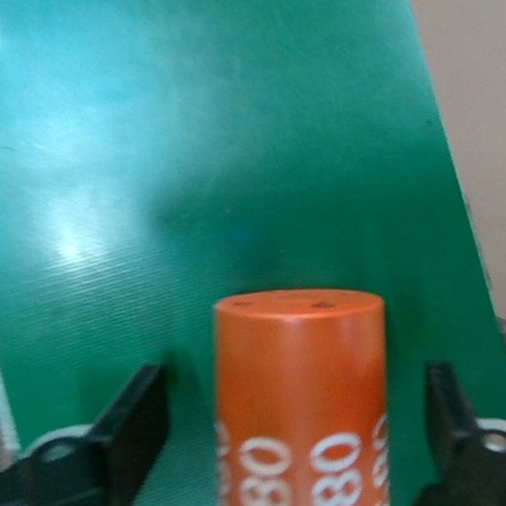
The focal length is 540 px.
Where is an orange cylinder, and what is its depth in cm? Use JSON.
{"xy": [299, 396], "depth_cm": 11.8}
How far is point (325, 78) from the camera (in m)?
0.17
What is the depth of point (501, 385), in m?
0.17
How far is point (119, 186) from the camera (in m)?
0.16
